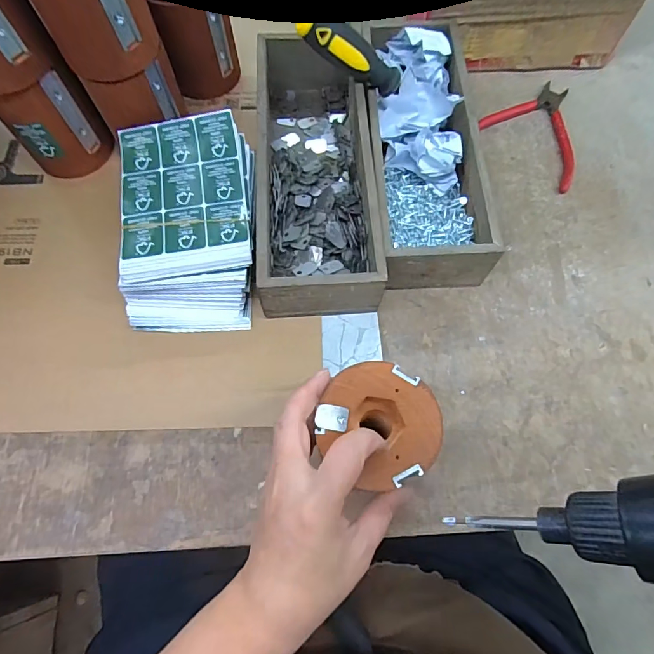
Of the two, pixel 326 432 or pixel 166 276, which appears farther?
pixel 166 276

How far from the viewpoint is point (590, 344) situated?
379 mm

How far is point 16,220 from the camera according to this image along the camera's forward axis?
422 mm

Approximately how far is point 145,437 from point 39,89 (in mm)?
309

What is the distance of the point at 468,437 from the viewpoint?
34.9cm

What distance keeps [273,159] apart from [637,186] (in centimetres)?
37.7

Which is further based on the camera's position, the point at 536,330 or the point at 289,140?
the point at 289,140

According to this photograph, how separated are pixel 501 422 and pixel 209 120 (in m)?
0.366

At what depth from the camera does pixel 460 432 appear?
0.351 m

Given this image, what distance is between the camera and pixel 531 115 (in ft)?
1.552

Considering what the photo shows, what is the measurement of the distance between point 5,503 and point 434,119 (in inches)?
19.75

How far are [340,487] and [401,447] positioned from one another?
0.052 metres

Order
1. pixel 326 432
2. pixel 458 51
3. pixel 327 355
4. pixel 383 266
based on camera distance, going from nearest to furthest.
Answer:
1. pixel 326 432
2. pixel 383 266
3. pixel 327 355
4. pixel 458 51

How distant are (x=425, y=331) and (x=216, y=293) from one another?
189 mm

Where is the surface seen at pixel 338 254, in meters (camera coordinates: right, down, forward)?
(0.010, -0.063, 0.368)

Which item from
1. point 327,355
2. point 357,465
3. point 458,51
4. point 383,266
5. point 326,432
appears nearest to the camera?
point 357,465

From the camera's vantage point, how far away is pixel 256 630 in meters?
0.210

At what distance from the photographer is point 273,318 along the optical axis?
0.369 meters

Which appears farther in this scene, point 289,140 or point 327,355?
point 289,140

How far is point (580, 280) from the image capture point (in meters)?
0.402

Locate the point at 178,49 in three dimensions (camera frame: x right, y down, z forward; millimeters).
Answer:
(-151, -281, 427)

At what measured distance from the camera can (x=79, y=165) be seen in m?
0.432

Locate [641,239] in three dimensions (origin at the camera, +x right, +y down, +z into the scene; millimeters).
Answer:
(307, -86, 412)
